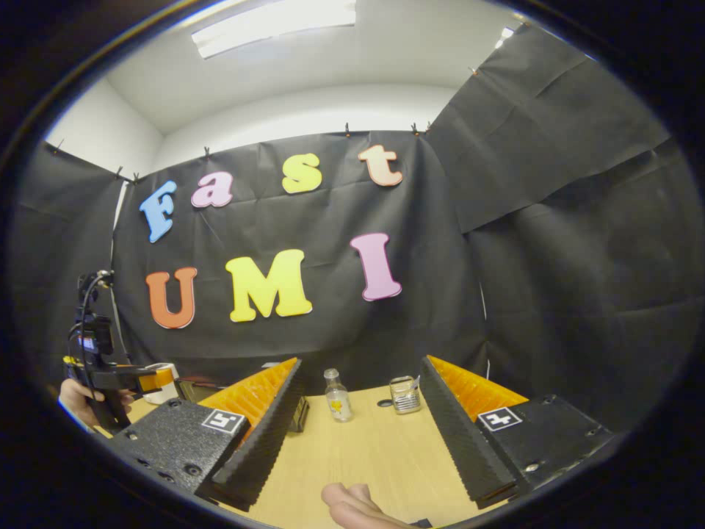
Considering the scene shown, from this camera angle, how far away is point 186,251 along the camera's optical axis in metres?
0.902

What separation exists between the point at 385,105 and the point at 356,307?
1761 millimetres

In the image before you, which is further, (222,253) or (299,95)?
(299,95)

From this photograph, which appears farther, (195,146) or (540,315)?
(195,146)

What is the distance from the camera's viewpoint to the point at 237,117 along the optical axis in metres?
1.395

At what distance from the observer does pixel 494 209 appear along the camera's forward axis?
77.9 cm

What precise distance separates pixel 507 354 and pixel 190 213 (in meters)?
1.605

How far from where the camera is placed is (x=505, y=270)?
2.503 ft

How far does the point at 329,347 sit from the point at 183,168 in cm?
130.0

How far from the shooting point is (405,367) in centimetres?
87.2

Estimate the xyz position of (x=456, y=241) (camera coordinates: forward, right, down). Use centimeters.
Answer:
(98.6, 46.7, -12.0)

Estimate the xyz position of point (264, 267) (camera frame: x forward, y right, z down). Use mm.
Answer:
(926, -362, 11)

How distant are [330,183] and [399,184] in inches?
12.93

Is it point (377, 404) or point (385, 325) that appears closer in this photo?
point (377, 404)

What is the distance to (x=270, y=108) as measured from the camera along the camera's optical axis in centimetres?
142.5

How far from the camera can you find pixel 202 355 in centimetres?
79.5

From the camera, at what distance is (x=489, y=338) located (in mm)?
850

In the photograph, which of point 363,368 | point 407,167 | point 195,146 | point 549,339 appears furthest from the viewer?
point 195,146

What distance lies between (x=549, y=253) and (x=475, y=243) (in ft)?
1.282

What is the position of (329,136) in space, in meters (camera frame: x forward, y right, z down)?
(1.123, -0.131, -0.804)

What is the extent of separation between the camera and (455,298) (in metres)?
0.929

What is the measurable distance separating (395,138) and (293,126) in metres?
0.711

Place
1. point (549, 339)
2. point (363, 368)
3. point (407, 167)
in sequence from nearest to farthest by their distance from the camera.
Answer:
1. point (549, 339)
2. point (363, 368)
3. point (407, 167)
